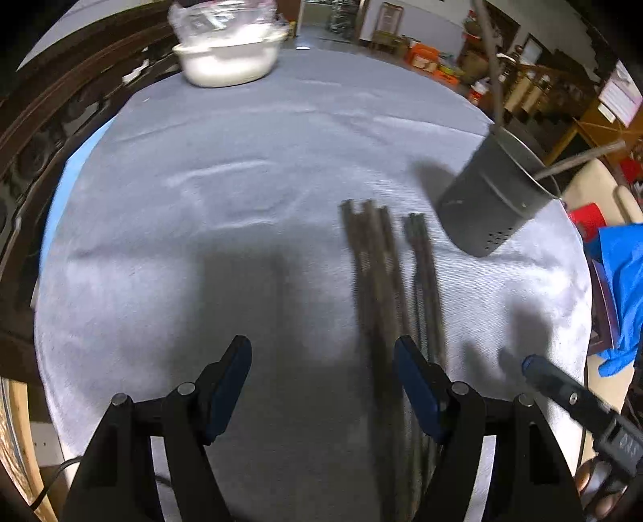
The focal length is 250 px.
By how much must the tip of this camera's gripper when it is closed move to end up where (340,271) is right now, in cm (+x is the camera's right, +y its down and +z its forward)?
(1.4, -3.8, 4.1)

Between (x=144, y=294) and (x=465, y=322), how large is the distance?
24.1 cm

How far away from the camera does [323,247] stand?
6.97 inches

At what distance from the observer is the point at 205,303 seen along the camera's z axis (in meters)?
0.146

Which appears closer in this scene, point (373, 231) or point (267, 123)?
point (373, 231)

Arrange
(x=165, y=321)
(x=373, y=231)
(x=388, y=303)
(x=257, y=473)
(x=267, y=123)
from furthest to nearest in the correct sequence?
(x=267, y=123) > (x=373, y=231) > (x=388, y=303) > (x=165, y=321) > (x=257, y=473)

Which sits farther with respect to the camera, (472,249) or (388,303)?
(472,249)

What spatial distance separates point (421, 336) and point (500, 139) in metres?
0.153

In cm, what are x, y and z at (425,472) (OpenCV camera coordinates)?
(7.1, 13.4, 11.6)

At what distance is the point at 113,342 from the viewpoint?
0.120 m

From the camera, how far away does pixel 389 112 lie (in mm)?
297

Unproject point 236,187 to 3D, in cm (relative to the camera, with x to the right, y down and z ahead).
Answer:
(-7.2, -7.4, 19.0)

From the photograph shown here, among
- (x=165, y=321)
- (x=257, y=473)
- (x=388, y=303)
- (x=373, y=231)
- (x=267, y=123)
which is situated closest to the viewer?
(x=257, y=473)

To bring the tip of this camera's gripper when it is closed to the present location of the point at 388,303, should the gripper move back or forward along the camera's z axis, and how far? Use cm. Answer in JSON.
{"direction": "forward", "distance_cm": 3.4}

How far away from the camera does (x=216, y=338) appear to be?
13.8 centimetres

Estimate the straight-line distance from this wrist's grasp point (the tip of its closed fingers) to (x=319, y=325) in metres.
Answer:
0.022

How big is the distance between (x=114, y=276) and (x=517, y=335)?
13.64 inches

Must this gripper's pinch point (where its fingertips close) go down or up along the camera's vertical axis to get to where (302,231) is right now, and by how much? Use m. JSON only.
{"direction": "up", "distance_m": 0.067}

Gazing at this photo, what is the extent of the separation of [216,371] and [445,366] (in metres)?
0.146

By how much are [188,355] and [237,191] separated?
13.3cm

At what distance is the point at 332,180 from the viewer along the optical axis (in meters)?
0.209

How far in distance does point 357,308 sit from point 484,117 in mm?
624

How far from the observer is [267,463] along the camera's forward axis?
4.34 inches

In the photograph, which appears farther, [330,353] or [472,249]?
[472,249]

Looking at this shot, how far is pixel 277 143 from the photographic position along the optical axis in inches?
8.78

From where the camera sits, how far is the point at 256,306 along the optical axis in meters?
0.151

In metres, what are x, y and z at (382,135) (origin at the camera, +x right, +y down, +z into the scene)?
(0.075, -0.170, 0.259)
